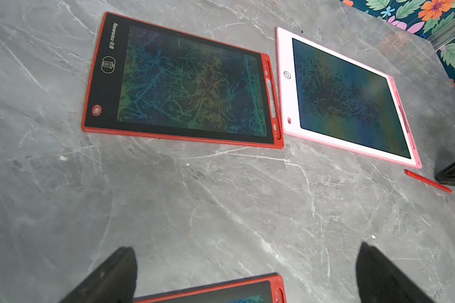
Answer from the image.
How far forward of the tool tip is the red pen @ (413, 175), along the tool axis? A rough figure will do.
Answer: 27 centimetres
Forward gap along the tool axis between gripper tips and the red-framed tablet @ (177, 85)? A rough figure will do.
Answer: 22 centimetres
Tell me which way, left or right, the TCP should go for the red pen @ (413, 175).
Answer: right
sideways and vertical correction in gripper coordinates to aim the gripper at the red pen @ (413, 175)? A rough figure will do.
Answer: right: 26 centimetres, then down: 18 centimetres
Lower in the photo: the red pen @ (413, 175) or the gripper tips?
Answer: the gripper tips
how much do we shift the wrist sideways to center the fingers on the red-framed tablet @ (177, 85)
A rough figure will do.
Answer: left: 9 centimetres
